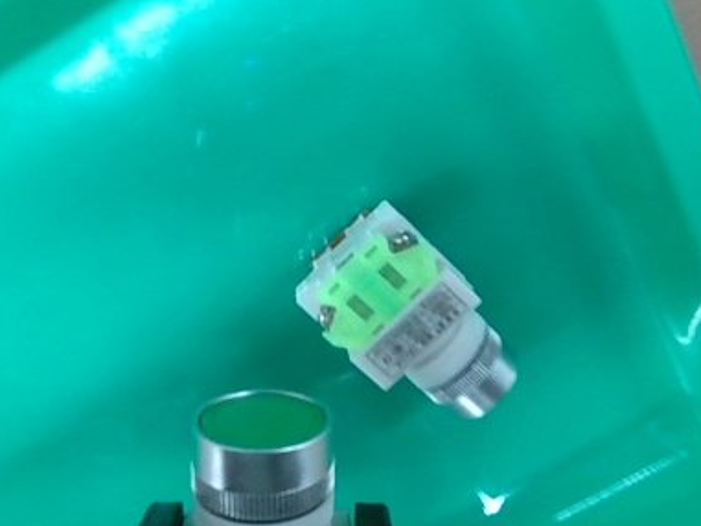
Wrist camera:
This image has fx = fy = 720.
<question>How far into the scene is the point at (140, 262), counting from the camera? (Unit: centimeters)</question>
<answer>20.5cm</answer>
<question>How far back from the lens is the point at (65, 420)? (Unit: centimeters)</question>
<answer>21.8cm</answer>
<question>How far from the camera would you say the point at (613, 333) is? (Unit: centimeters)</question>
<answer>23.2cm</answer>
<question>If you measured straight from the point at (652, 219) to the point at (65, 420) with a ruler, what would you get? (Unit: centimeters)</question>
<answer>18.7cm</answer>
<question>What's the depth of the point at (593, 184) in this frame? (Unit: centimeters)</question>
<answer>21.4cm</answer>
